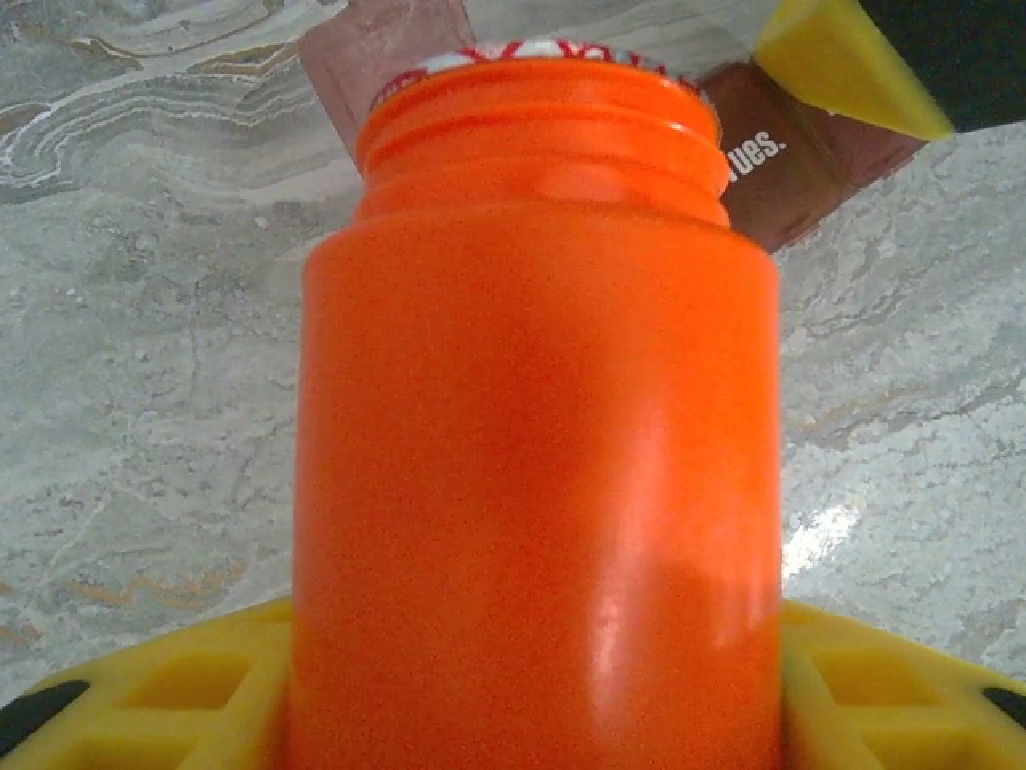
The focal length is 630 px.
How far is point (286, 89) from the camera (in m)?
0.14
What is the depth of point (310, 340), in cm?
6.5
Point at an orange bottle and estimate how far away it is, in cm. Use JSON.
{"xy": [537, 449], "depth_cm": 5.4}
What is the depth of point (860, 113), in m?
0.12
